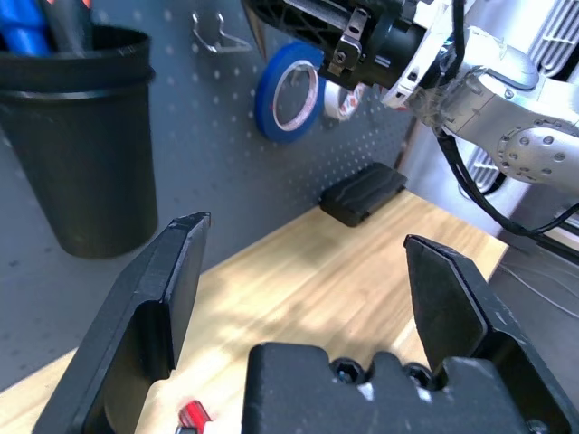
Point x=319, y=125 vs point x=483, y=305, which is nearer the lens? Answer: point x=483, y=305
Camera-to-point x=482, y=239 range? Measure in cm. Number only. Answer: 65.2
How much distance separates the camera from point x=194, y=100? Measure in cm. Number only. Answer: 32.2
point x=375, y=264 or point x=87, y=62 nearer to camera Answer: point x=87, y=62
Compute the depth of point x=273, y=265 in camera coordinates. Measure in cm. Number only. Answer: 51.5
